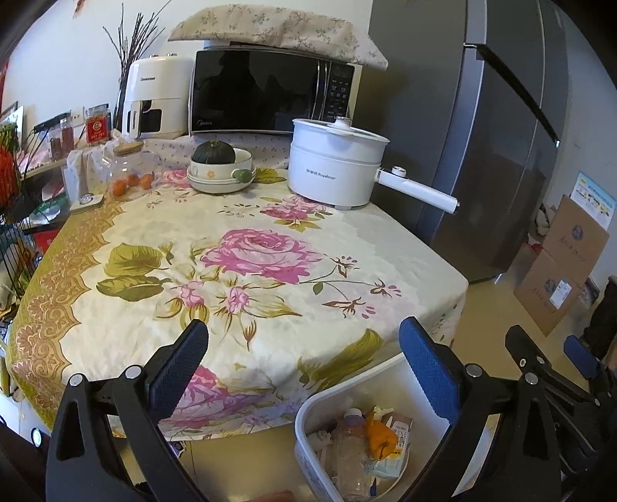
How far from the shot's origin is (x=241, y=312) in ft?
0.852

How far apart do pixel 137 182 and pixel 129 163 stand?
76 millimetres

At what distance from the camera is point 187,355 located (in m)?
0.086

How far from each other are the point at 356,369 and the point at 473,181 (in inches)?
21.33

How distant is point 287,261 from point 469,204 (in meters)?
0.527

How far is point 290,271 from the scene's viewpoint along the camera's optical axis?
328mm

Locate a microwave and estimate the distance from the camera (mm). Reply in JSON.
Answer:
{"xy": [270, 97], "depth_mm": 531}

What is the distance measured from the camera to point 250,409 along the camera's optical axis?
0.248m

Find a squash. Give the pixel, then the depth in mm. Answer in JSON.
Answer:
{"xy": [214, 154], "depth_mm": 463}

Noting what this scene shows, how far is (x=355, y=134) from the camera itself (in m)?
0.413

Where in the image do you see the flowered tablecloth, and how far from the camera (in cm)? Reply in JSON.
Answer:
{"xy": [251, 270], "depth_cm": 31.6}

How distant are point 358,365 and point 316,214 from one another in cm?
31.4

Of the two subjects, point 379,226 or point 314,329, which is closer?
point 314,329

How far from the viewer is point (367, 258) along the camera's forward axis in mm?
379

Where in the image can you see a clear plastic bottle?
(349, 448)

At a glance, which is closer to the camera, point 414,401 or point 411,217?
point 414,401

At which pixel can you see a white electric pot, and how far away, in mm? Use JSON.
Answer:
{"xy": [336, 170], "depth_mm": 463}

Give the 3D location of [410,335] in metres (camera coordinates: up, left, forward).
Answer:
(-0.037, -0.050, 0.099)

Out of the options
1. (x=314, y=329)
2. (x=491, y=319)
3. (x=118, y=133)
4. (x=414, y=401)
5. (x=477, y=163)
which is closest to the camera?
(x=314, y=329)

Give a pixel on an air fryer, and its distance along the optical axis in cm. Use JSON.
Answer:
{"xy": [154, 100], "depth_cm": 48.6}

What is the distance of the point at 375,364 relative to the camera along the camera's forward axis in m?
0.289

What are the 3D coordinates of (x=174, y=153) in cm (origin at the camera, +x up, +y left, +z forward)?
(29.5, 37.6, 57.1)

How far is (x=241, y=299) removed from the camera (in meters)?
0.274
